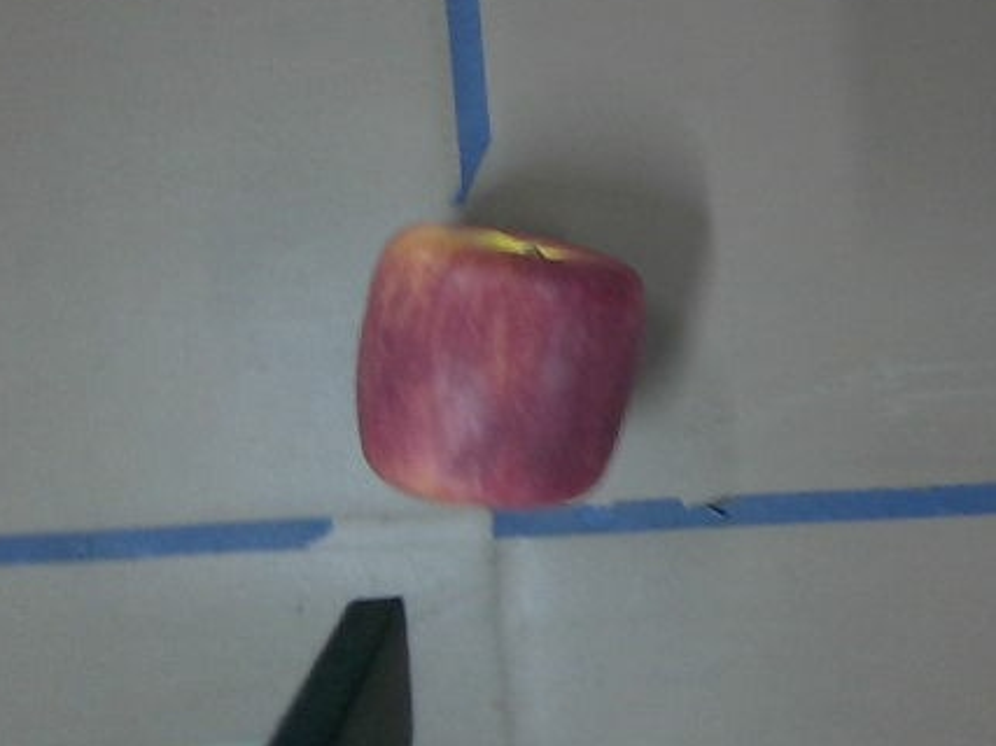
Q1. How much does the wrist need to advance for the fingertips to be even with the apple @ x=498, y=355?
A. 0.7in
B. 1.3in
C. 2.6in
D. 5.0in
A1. D

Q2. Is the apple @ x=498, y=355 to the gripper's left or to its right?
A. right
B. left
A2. B

